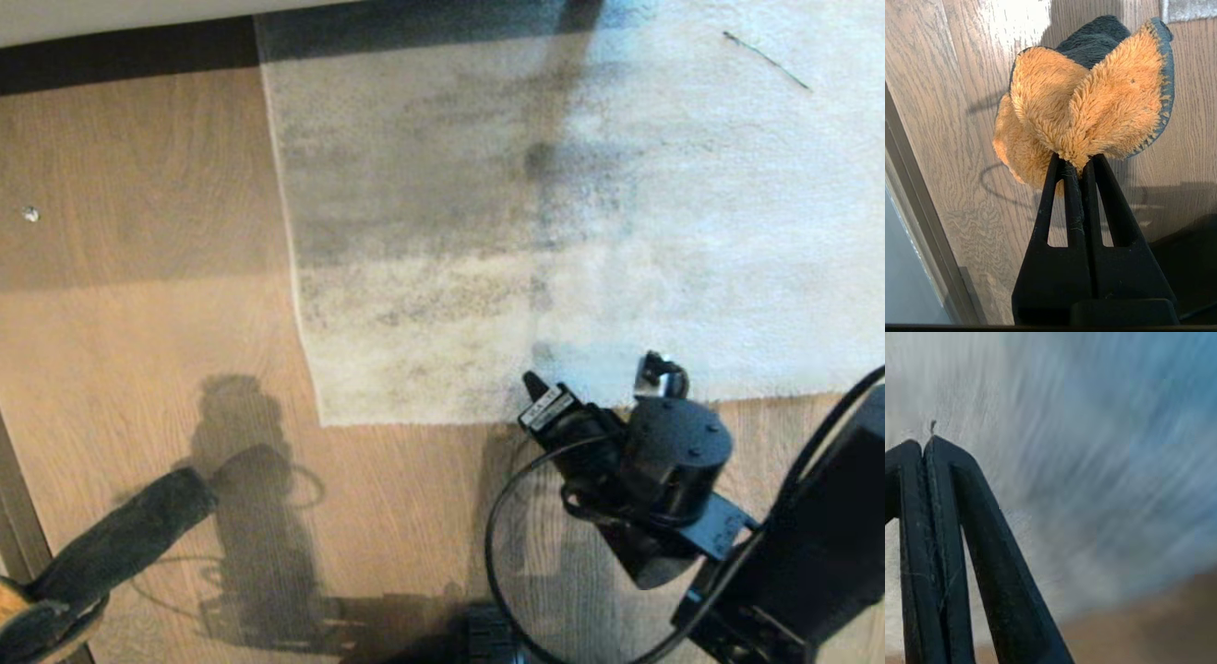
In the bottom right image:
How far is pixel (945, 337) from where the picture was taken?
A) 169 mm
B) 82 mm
A
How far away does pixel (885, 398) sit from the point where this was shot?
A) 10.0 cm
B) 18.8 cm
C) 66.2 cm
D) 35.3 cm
B
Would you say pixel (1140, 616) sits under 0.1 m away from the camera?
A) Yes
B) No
B
